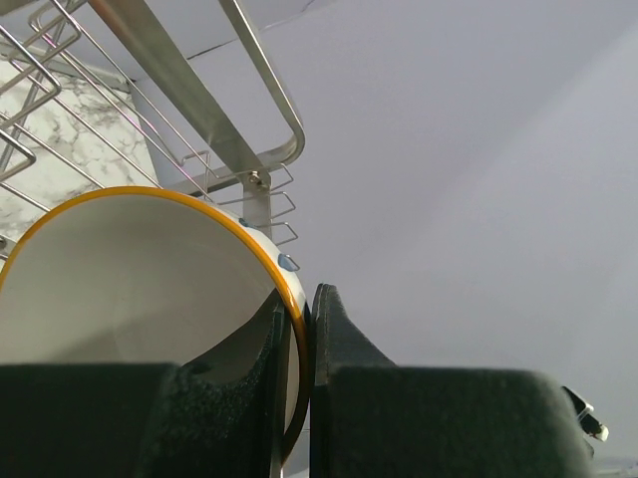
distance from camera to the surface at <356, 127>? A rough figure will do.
75 centimeters

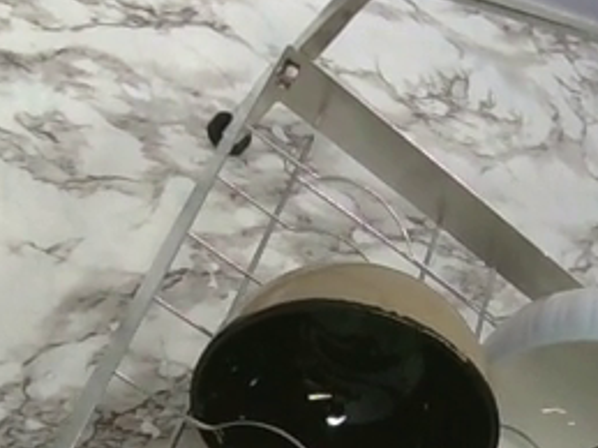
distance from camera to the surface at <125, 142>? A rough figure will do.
45 centimeters

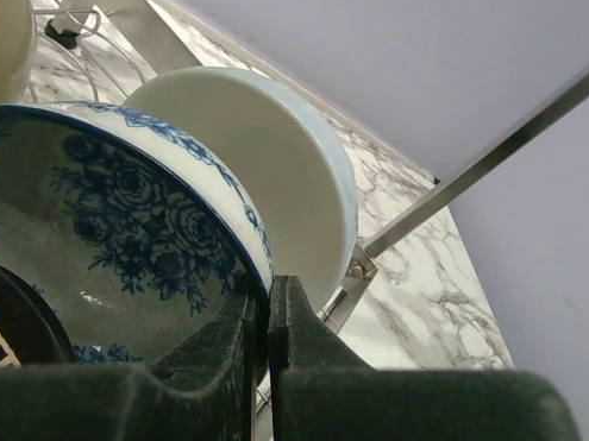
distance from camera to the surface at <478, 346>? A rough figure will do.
49 centimeters

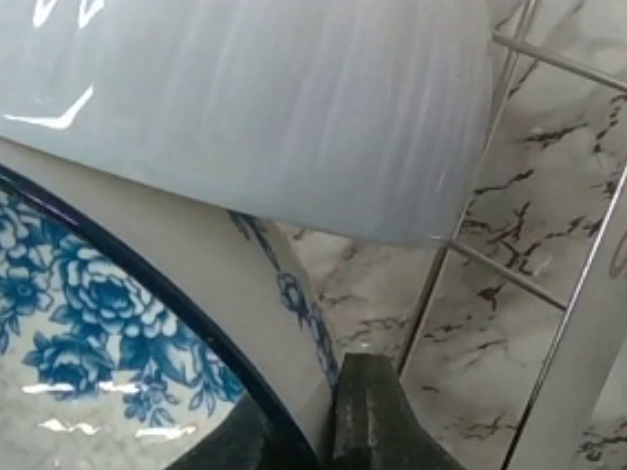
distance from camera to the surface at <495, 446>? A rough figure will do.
21 centimeters

